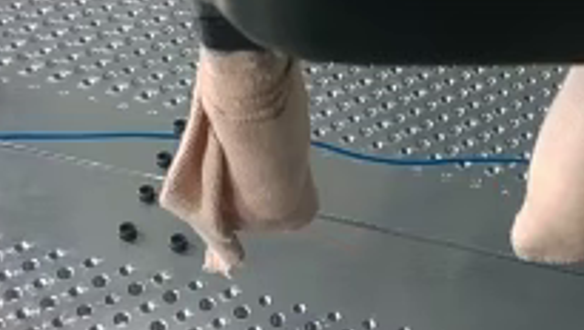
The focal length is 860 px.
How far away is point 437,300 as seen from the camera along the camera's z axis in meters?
0.494

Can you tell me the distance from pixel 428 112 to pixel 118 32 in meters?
0.232

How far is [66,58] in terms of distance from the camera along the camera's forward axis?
2.027 feet

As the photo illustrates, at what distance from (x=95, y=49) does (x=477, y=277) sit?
31.2 centimetres

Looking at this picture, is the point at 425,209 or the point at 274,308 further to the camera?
the point at 425,209

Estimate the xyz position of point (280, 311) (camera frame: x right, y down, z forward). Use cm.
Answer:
(-0.6, 8.1, 48.4)

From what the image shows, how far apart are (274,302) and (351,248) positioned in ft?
0.194

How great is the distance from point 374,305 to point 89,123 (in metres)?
0.224

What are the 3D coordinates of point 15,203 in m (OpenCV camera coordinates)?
(-0.161, 0.022, 0.527)

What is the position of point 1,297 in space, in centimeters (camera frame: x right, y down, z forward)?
(-15.4, 7.1, 48.4)

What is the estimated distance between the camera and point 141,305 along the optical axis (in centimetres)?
48.4

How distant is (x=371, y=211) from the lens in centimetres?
53.6

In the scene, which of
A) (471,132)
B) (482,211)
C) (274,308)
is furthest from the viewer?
(471,132)

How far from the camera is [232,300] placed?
48.8 cm

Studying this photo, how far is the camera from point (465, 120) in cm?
59.8

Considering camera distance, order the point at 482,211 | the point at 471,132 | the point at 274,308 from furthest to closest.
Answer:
the point at 471,132 > the point at 482,211 > the point at 274,308

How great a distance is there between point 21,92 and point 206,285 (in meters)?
0.199

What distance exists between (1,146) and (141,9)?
0.526 feet

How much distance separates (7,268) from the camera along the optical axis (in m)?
0.497

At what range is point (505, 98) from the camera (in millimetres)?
617

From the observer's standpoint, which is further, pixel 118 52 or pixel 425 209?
pixel 118 52

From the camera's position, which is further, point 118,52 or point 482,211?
point 118,52

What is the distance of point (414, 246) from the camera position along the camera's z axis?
0.521 meters
